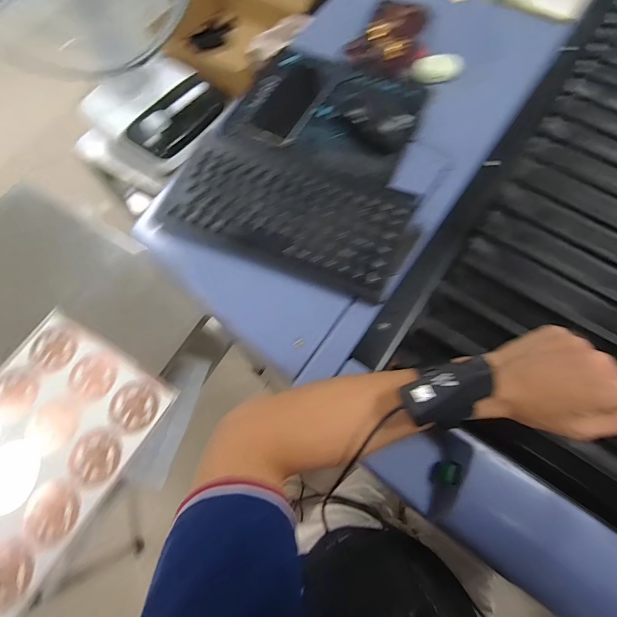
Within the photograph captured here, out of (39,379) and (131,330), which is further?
(131,330)

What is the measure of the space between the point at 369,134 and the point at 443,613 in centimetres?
59.6

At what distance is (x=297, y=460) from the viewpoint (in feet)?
0.964

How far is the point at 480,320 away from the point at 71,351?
72.8 centimetres

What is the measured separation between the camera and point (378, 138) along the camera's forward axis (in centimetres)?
48.0

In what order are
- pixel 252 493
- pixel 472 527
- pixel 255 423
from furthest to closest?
pixel 472 527 → pixel 255 423 → pixel 252 493

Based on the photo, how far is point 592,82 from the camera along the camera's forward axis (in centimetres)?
52.5

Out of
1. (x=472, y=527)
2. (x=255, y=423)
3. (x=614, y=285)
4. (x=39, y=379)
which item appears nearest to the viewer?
(x=255, y=423)

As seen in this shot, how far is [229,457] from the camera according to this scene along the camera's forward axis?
0.299m

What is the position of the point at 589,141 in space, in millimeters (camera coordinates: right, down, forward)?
(381, -227, 482)

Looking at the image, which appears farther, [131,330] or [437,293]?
[131,330]

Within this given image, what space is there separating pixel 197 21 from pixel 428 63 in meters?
0.837

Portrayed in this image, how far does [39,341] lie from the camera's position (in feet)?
2.336

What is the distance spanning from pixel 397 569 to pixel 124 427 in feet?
1.618

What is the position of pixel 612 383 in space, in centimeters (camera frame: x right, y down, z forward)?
(22.9, 5.7, 26.7)

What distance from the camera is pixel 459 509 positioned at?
15.00 inches

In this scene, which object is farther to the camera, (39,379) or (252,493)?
(39,379)

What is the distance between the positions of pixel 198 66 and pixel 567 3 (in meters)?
0.778

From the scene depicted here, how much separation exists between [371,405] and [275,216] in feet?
0.801

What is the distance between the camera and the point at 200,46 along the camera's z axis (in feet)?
3.381

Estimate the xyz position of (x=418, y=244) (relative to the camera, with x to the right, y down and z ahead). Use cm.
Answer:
(13.0, -7.5, 41.7)

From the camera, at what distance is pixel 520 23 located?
58.1 centimetres

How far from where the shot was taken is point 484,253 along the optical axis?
432 millimetres
